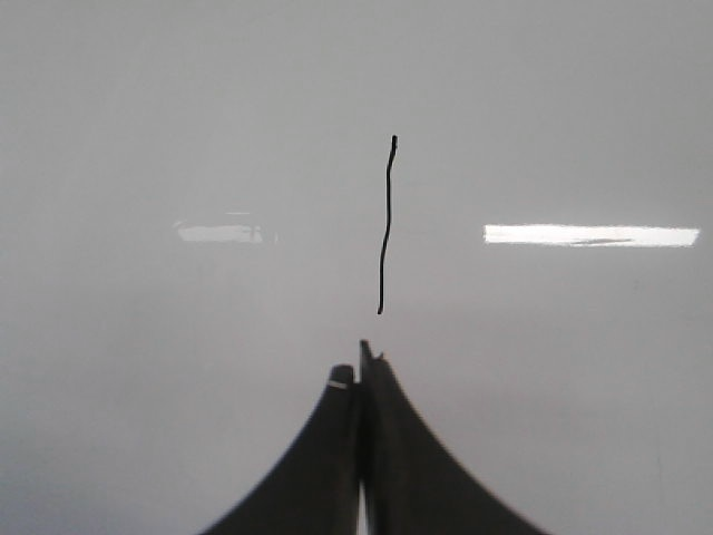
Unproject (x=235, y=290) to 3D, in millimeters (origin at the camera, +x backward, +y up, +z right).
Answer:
(-449, -29, -96)

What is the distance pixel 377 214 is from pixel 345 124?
0.076 metres

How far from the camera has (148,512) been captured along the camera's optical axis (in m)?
0.469

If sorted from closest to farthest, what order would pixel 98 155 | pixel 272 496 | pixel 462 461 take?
pixel 272 496, pixel 462 461, pixel 98 155

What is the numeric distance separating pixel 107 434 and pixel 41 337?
11.1 cm

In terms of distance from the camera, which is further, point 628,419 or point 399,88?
point 399,88

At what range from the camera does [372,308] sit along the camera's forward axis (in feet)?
1.360

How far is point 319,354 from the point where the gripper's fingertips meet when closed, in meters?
0.314

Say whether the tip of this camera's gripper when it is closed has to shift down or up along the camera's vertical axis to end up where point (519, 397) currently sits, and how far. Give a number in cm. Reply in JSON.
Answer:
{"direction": "down", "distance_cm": 6.6}

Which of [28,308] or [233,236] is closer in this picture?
[233,236]

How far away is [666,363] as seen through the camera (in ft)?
1.166

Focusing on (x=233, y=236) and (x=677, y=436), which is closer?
(x=677, y=436)

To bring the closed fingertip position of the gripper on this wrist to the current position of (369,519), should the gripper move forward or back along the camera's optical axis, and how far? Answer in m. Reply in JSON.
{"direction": "back", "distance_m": 0.023}

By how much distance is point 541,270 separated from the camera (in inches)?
15.01

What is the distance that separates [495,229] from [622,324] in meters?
0.103

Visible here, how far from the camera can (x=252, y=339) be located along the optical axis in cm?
44.3

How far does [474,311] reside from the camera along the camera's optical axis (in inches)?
15.45

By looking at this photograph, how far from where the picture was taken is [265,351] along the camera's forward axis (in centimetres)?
43.9

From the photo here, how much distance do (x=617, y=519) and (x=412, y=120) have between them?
30.8cm

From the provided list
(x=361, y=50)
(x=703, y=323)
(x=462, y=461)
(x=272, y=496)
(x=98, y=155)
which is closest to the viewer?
(x=272, y=496)

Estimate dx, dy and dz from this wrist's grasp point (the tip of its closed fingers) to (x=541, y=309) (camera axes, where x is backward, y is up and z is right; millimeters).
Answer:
(-263, -6, 127)

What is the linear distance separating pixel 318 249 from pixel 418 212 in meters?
0.084

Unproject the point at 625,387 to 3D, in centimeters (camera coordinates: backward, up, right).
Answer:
(-36.2, -8.7, 17.8)

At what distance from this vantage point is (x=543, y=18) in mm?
396

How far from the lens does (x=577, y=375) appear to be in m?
0.370

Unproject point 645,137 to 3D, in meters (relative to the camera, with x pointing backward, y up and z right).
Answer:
(-0.370, 0.078, 0.195)

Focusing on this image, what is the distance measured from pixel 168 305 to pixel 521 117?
32.0 centimetres
